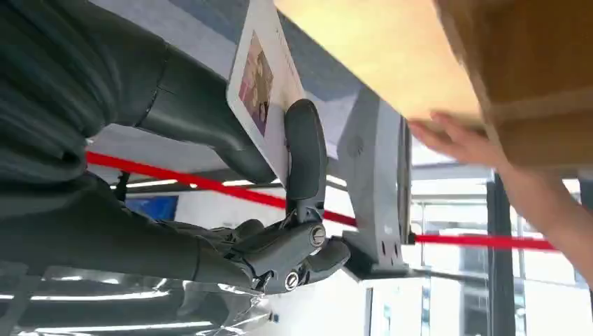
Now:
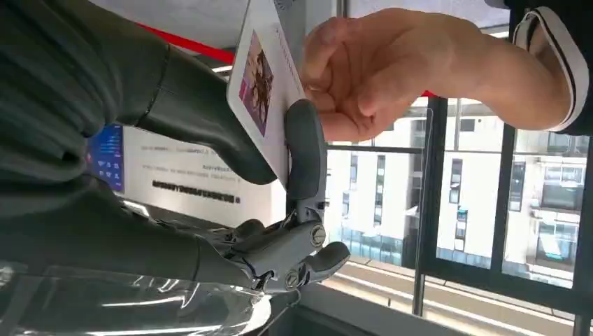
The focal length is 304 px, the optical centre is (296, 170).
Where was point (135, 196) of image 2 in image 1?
hidden
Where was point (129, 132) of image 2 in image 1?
hidden
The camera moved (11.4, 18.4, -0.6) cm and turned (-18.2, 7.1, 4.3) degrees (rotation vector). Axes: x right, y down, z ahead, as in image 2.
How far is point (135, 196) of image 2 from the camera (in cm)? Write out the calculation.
Same point in image 1: hidden, so can't triangulate
Depth ≈ 426.5 cm
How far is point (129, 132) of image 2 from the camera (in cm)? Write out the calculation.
Same point in image 1: hidden, so can't triangulate
Depth ≈ 437.7 cm
